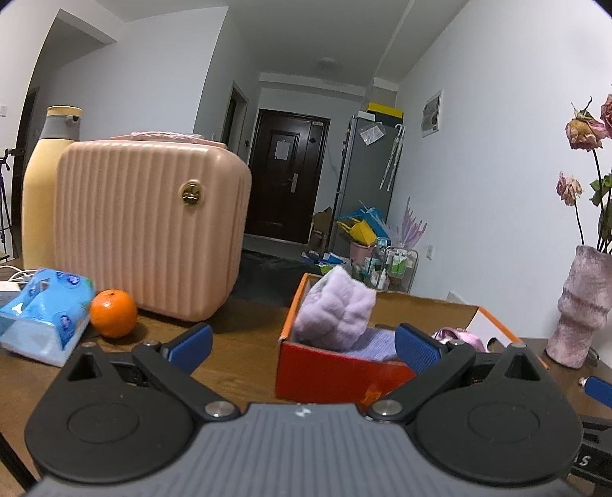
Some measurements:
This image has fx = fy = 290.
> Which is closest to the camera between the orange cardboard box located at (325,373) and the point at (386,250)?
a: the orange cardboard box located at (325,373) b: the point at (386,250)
a: the orange cardboard box located at (325,373)
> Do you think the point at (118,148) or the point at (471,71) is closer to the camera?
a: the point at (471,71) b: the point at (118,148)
b: the point at (118,148)
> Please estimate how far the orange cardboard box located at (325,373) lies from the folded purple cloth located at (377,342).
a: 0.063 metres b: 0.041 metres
a: 0.063 metres
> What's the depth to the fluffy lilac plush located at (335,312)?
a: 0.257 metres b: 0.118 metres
a: 0.257 metres
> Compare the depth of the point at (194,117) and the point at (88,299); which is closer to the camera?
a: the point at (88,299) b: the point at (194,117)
a: the point at (88,299)
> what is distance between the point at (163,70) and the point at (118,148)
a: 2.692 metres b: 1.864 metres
a: 2.692 metres
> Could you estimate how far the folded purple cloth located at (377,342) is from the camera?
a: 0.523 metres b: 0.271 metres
b: 0.271 metres
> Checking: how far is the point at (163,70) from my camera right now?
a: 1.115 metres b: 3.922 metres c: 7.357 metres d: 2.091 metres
d: 2.091 metres
